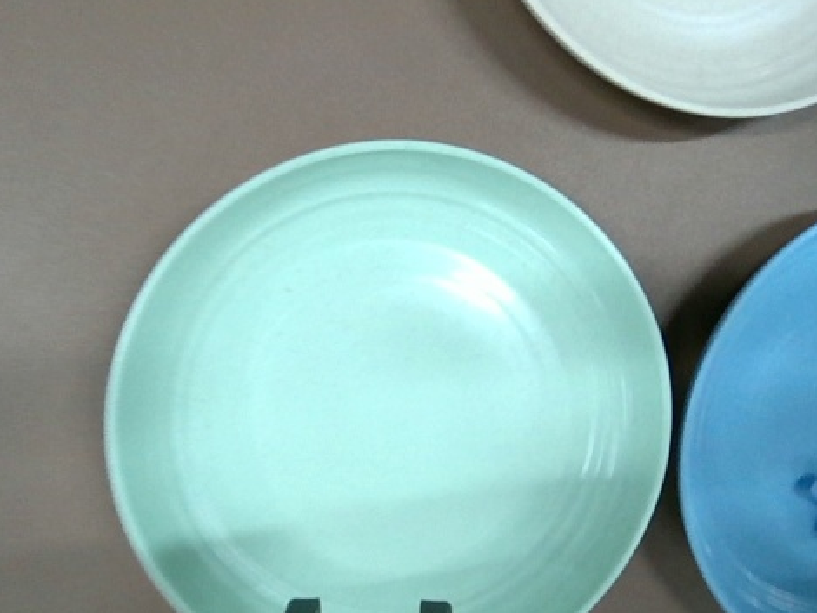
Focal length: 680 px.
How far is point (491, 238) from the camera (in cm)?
24.8
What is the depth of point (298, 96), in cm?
24.1
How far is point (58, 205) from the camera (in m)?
0.236
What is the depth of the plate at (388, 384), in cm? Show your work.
Actual size ~ 19.7 cm
Opposite edges: (108, 393), (668, 410)
Size in pixels = sqrt((668 - 108)**2 + (410 - 393)**2) = 560 px
Depth = focal length * actual size / size in pixels = 680 * 19.7 / 560 = 23.9 cm
